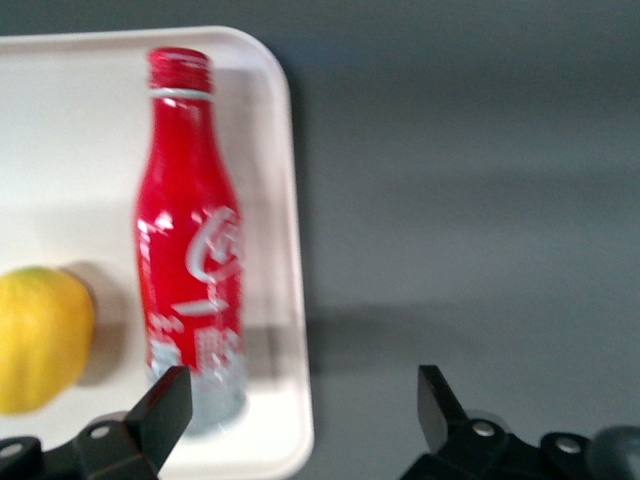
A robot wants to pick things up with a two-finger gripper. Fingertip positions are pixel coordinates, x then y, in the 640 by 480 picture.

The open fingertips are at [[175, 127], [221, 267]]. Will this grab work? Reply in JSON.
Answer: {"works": false, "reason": "too_narrow"}

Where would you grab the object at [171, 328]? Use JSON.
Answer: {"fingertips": [[131, 248], [265, 248]]}

